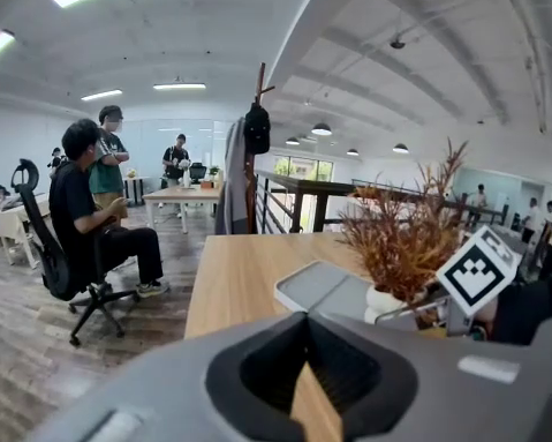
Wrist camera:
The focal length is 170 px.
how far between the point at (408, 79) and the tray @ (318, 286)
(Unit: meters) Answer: 4.69
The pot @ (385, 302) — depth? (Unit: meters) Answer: 0.22
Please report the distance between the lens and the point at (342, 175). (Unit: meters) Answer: 6.35
